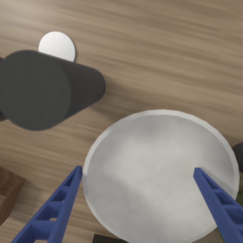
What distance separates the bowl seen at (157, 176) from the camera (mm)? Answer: around 133mm
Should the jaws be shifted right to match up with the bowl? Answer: yep
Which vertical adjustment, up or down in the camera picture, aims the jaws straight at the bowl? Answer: down
